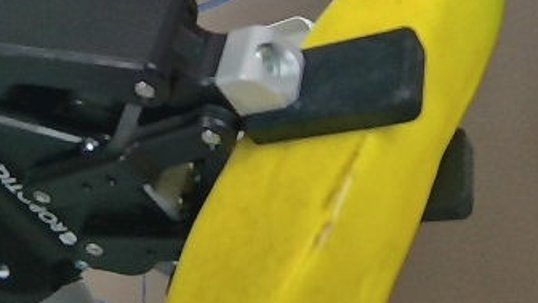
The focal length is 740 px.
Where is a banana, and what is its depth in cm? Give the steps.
Pixel: (303, 234)
Edge pixels: (234, 153), (416, 228)
Apparent size = √((416 − 234)² + (228 − 153)²) = 197 px
Real size ≈ 4.4 cm
Distance = focal length × real size / apparent size = 740 × 4.4 / 197 = 16.5 cm
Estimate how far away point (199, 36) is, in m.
0.181
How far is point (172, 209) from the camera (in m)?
0.207
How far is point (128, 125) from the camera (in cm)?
19.3
